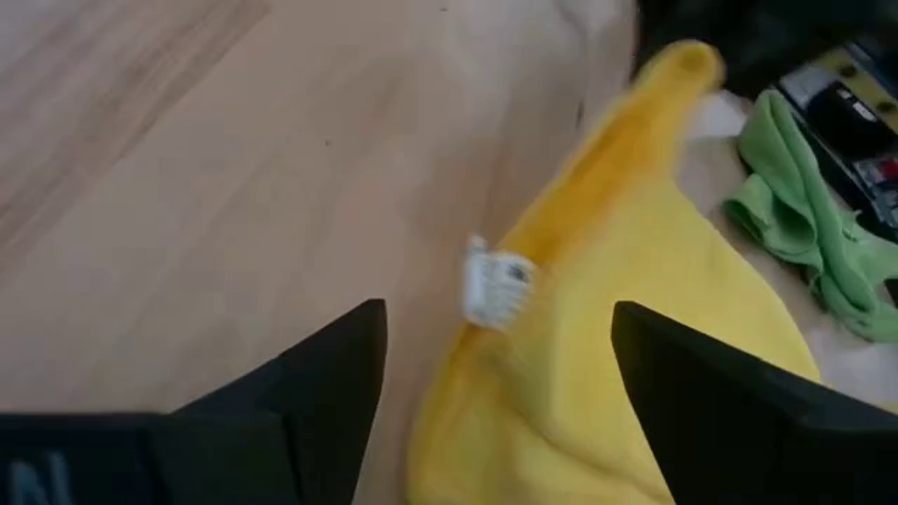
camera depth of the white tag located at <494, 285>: 12.7 cm
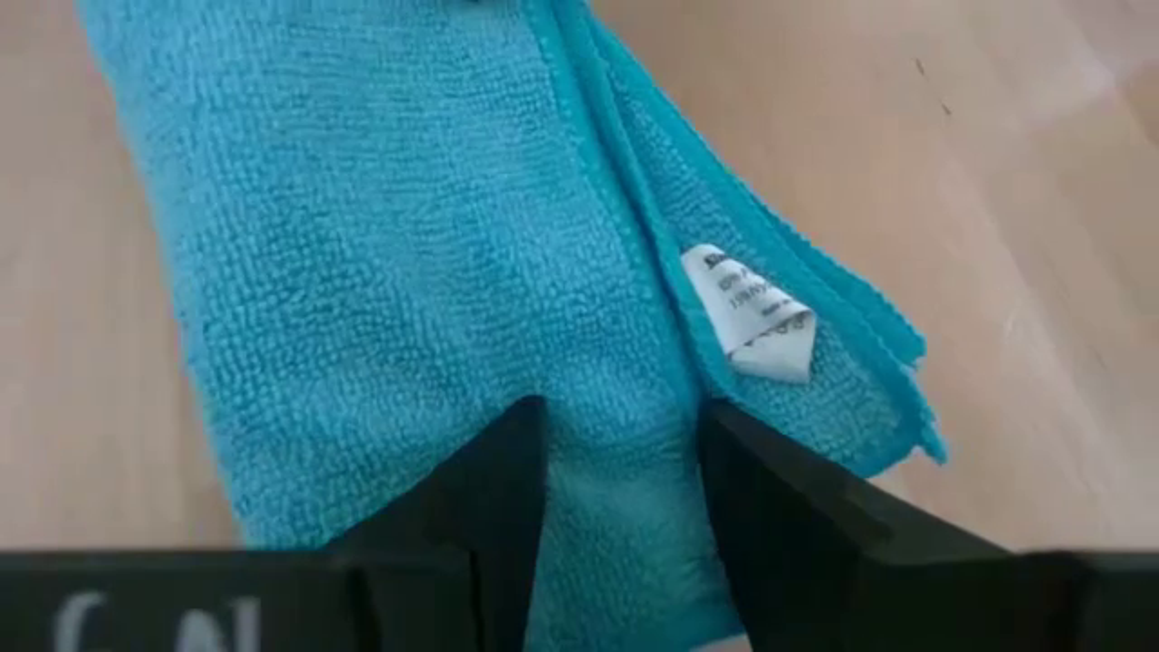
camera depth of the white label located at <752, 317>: 11.1 cm
